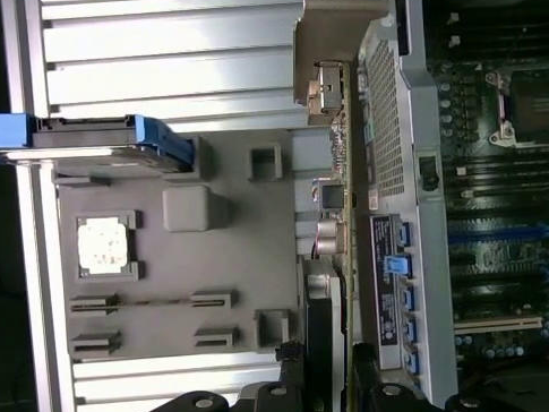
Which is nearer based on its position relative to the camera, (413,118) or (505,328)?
(413,118)

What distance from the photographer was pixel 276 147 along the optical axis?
38.1 centimetres

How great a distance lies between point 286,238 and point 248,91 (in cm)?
14.4

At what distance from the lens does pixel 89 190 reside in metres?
0.427

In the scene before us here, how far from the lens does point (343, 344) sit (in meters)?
0.135

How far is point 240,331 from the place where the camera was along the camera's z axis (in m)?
0.417

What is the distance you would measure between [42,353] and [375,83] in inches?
15.47

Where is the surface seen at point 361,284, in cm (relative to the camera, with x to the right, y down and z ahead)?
(8.0, 7.3, 40.5)

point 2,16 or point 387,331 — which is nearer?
point 387,331

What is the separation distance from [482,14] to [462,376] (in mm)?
320

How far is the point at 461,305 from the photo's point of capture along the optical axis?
1.294 ft

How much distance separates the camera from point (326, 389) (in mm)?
137

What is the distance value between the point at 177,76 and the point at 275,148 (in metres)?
0.129

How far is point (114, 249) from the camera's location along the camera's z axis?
409mm

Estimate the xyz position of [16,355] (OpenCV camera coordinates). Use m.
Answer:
(-0.723, 0.422, 1.271)

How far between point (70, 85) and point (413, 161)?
0.341 metres

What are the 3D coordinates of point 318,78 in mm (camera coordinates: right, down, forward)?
(16, -45, 157)

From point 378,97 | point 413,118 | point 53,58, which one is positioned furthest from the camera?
point 53,58

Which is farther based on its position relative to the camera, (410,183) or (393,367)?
(393,367)

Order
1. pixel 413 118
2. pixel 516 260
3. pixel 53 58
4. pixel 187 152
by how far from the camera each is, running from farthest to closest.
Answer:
pixel 53 58
pixel 516 260
pixel 187 152
pixel 413 118

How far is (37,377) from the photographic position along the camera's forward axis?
1.421 ft

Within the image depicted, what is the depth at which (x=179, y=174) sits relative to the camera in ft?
1.275

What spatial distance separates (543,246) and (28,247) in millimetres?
484
